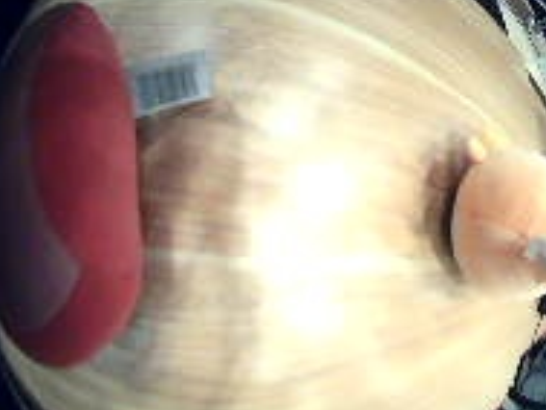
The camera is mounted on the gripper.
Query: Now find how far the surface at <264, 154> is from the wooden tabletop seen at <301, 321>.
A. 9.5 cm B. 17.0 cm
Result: A
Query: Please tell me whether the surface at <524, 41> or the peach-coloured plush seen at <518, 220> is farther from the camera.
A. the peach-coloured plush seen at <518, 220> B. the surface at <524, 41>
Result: B
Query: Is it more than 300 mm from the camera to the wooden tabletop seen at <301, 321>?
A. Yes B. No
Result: B
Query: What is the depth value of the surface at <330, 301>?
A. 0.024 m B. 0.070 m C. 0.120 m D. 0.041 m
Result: C
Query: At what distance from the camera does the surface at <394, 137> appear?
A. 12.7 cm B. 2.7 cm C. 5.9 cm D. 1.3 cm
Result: A
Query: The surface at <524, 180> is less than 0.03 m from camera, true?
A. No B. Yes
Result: A
